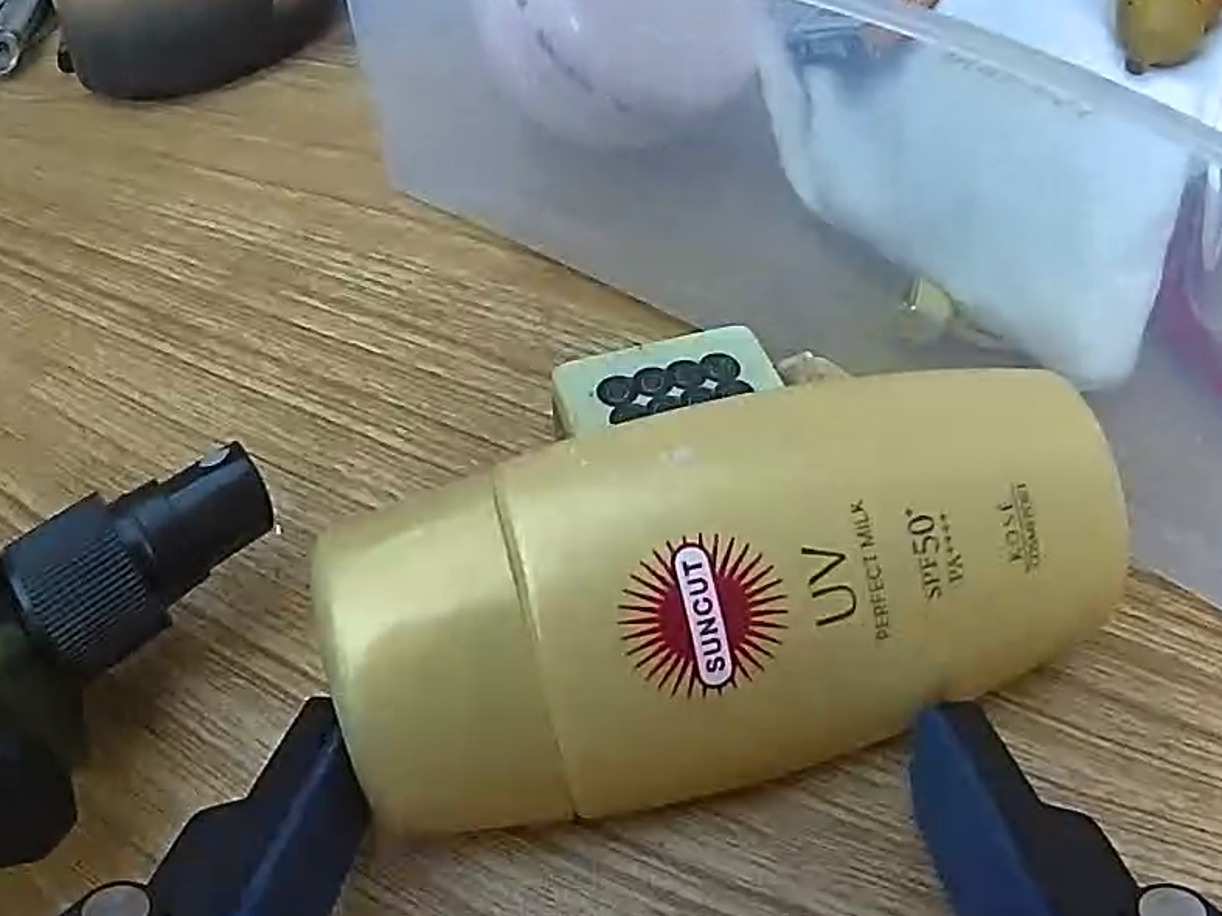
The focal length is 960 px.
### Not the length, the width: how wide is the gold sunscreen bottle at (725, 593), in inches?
About 2 inches

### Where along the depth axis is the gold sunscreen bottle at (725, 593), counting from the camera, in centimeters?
About 10 centimeters

